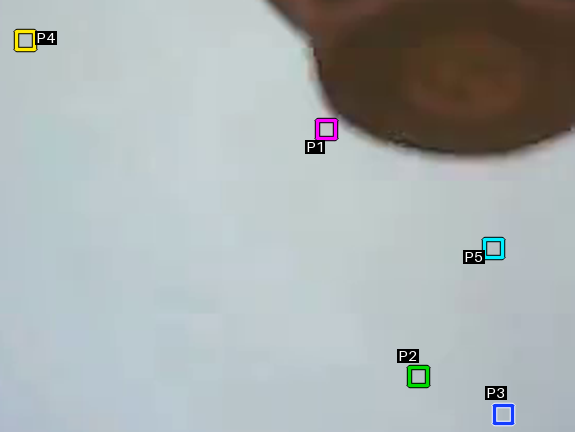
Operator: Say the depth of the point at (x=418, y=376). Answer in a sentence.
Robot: The camera is separated from the point at (x=418, y=376) by 10.6 in.
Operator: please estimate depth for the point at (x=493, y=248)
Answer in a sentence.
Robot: The distance between the lens and the point at (x=493, y=248) is 10.0 in.
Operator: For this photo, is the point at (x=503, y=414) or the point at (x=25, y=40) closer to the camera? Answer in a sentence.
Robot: Weighing the point at (x=503, y=414) against the point at (x=25, y=40) for camera distance, the nearer is the point at (x=25, y=40).
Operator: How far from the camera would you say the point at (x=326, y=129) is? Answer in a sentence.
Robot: The camera sees the point at (x=326, y=129) at a depth of 9.2 in.
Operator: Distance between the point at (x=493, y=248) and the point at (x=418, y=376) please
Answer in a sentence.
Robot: Between the point at (x=493, y=248) and the point at (x=418, y=376), the distance is 1.7 in.
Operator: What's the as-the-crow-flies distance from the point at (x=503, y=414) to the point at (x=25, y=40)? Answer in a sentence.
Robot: The actual distance between the point at (x=503, y=414) and the point at (x=25, y=40) is close to 6.6 in.
